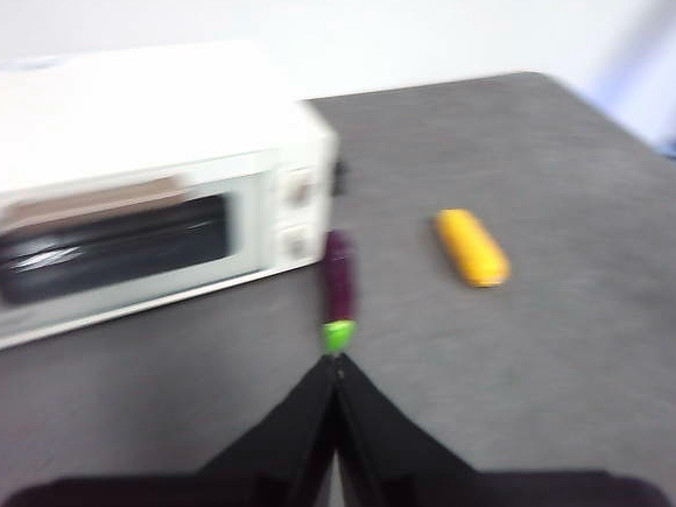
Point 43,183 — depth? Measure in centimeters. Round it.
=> 39
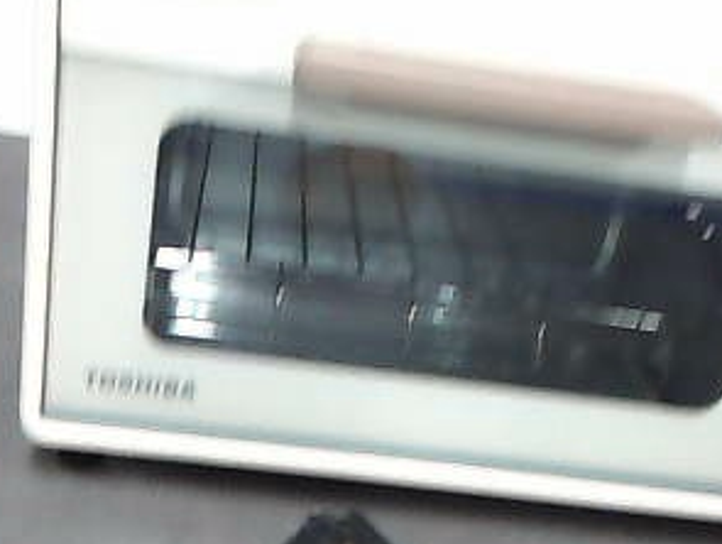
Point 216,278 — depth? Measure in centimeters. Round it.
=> 39
